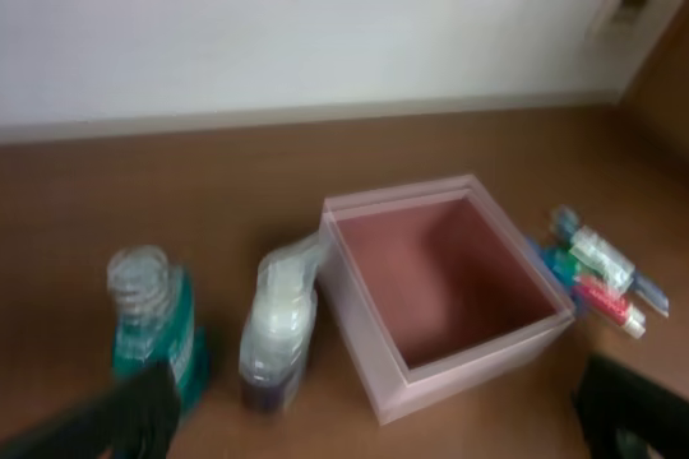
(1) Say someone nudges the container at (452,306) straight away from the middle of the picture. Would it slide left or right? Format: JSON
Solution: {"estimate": "right"}
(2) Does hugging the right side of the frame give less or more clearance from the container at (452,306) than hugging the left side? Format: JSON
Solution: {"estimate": "less"}
